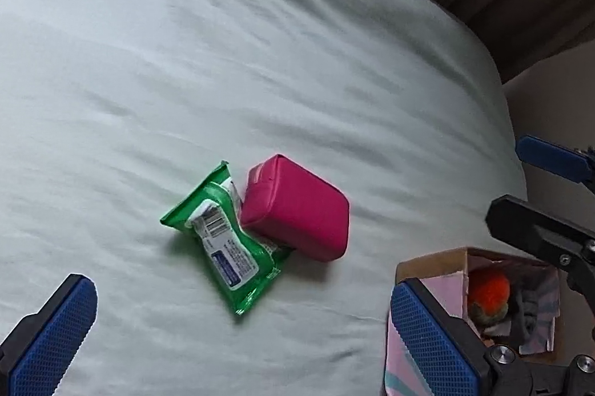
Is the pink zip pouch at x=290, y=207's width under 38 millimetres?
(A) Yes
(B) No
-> (B) No
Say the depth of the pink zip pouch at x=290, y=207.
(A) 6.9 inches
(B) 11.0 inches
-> (B) 11.0 inches
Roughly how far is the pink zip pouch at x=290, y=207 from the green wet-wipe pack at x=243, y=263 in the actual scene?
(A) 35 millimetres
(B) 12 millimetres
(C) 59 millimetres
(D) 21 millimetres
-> (C) 59 millimetres
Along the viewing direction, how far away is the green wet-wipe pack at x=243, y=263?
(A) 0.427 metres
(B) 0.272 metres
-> (B) 0.272 metres
